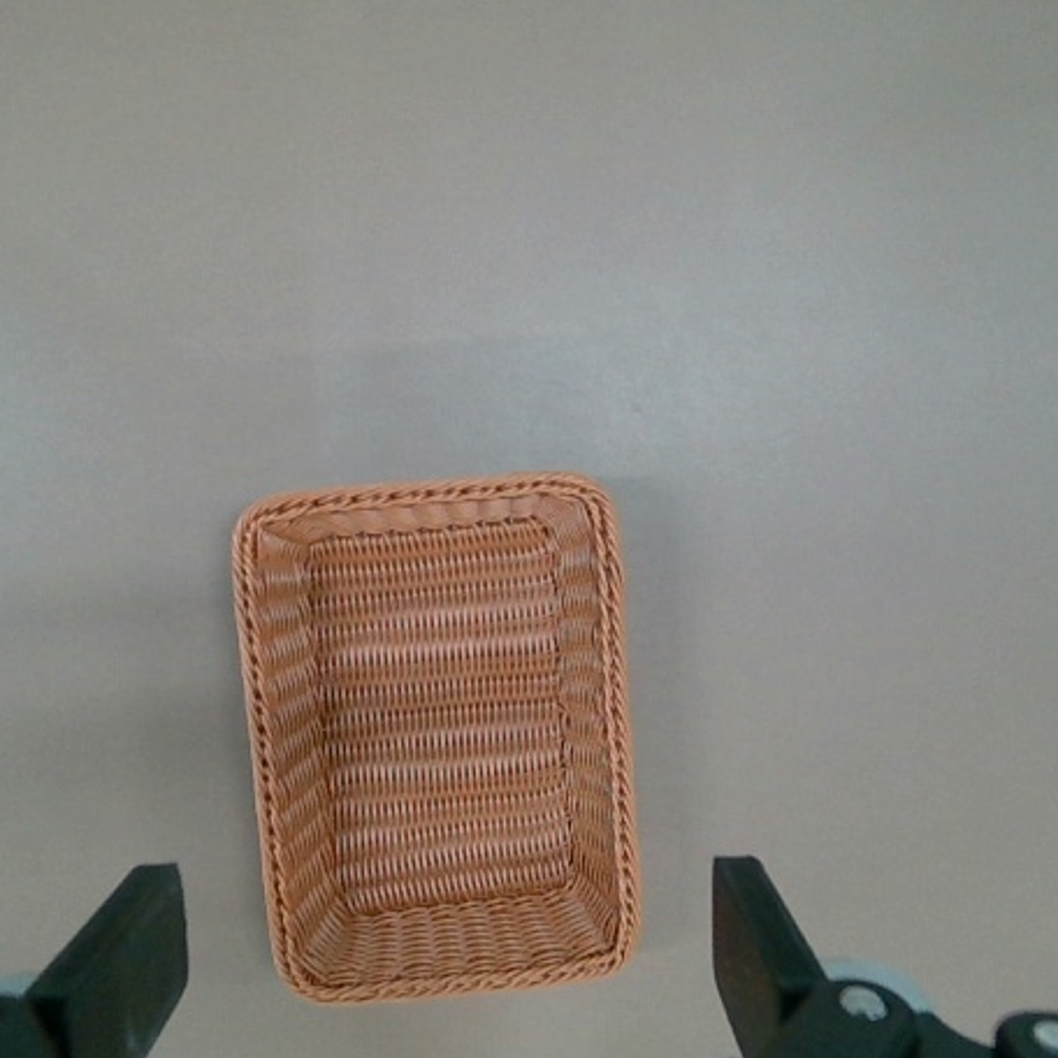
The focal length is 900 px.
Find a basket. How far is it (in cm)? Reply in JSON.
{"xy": [435, 667], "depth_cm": 63.5}
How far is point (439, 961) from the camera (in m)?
0.620
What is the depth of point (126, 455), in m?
0.616
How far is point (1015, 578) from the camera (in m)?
0.641
